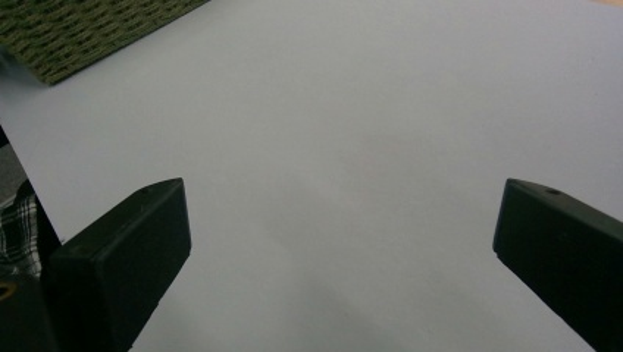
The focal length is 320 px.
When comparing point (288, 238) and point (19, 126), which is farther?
point (19, 126)

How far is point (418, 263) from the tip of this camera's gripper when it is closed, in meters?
0.112

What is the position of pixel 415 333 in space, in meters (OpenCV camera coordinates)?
(0.057, 0.087, 0.175)

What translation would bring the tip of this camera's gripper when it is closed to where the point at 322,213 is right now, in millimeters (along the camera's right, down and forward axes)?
(-1, 20, 111)

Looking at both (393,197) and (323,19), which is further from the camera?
(323,19)

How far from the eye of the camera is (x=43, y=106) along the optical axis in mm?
331

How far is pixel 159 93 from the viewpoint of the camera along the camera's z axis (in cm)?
32.1

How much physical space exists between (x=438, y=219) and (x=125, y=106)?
0.304 m

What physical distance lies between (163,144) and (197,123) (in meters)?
0.034

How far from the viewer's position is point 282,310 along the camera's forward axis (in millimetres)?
191

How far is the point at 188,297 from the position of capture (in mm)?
202

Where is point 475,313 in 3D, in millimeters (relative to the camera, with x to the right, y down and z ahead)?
(91, 77, 176)

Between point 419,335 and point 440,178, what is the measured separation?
0.348ft

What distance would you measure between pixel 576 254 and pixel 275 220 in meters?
0.177

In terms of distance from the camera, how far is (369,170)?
0.783 feet

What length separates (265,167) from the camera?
9.92 inches

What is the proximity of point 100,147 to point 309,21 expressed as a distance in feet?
0.827

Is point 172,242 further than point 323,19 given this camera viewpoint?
No

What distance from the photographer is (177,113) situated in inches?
11.83

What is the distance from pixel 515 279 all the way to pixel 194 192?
22.2 centimetres

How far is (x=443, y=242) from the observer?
201 mm

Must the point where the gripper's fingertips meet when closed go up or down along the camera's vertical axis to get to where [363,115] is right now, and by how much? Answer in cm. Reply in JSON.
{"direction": "up", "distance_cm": 5.8}

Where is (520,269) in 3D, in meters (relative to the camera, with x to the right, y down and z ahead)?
(0.055, 0.025, 0.084)

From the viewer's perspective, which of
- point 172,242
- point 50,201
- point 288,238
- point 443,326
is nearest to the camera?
point 172,242

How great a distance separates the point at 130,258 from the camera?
6.6 cm

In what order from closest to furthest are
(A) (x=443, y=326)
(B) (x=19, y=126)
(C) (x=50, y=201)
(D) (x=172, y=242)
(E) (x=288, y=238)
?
(D) (x=172, y=242) → (A) (x=443, y=326) → (E) (x=288, y=238) → (C) (x=50, y=201) → (B) (x=19, y=126)

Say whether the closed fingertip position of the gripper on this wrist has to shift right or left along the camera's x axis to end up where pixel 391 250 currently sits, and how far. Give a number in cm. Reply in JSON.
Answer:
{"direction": "right", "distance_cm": 4.2}
